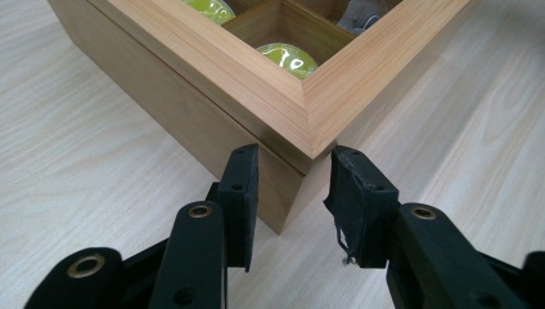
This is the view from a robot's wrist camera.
Input: Calculate the distance from point (107, 149) to point (243, 245). [mm] Just the number.
Output: 146
Input: How far back from point (490, 193) is point (490, 111) along the optical axis? [mm] Just the number.
Output: 39
Input: Camera distance of point (243, 245)? [mm] Just the number.
Output: 76
Input: How far away from the viewer does point (482, 147) sit? [mm] Just the number.
Output: 205
